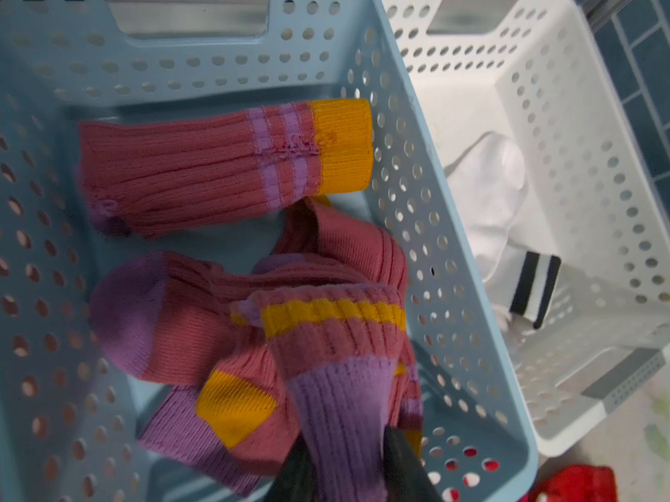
Input: farther from camera: the purple sock at (341, 391) or the blue basket at (202, 70)?
A: the blue basket
B: the purple sock
Output: A
Input: Point (373, 471) or point (59, 59): which one is farther away from the camera?
A: point (59, 59)
B: point (373, 471)
Output: A
Input: ok so point (312, 467) and point (136, 55), which one is further away from the camera in this shot
A: point (312, 467)
B: point (136, 55)
Output: B
Input: Measure point (59, 59) to point (373, 471), straight line.
A: 15.7cm
B: 32.6cm
C: 22.6cm
D: 10.9cm
Output: C
Input: What's the depth to point (330, 379)?
A: 8.5cm
B: 13.5cm
Output: A
Input: Note to self: check how much farther point (90, 460) is from the camera than point (313, 342).
A: 5.5cm
B: 3.5cm
C: 8.8cm
D: 13.9cm
Output: B
Input: How distant is the purple sock at (341, 391) from the blue basket at (202, 70)?
A: 19.4cm
B: 31.1cm
Output: A
